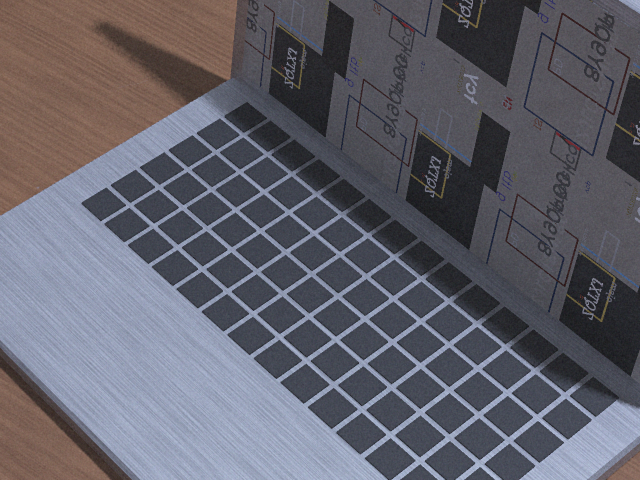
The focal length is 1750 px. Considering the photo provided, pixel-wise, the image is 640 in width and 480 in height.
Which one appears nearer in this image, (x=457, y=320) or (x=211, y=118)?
(x=457, y=320)

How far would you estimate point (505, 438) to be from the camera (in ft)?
2.608

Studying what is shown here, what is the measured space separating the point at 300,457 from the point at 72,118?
0.260 m

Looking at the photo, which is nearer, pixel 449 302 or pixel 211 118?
pixel 449 302

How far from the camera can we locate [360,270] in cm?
86.1

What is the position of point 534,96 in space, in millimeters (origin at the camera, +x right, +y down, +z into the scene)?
(95, -64, 778)

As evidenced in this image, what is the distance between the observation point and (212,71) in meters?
0.972

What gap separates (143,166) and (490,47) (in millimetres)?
211

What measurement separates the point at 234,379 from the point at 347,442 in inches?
2.48

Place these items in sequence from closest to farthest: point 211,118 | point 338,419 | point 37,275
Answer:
point 338,419, point 37,275, point 211,118

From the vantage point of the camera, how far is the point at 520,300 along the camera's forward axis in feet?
2.778

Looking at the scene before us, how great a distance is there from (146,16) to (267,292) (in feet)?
0.750

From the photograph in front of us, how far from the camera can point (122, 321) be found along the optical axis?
837mm

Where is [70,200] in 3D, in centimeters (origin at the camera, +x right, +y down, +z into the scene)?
(-12.7, -2.0, 88.8)

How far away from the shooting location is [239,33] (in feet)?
3.047

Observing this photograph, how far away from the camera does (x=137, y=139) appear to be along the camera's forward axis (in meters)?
0.918

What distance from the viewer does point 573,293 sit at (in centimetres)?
81.5

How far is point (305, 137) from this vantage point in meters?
0.921

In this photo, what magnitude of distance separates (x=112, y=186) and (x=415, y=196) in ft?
0.510

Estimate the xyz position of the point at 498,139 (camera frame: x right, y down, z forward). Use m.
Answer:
(0.082, -0.046, 0.808)

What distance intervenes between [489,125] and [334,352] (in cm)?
12.9

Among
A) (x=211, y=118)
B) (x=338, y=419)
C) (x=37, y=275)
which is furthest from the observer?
(x=211, y=118)
